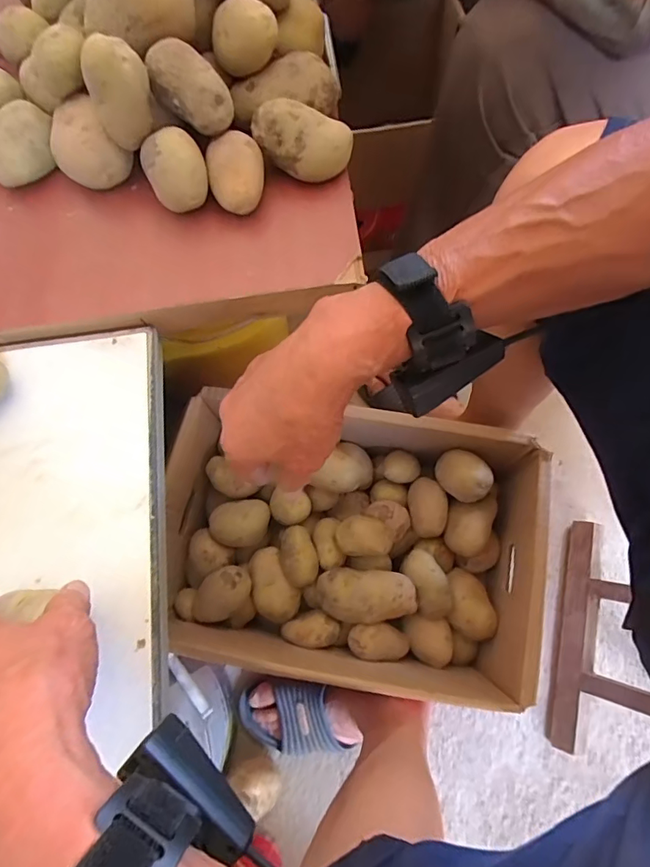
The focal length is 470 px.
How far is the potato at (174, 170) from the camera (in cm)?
39.4
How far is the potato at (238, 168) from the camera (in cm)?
39.7
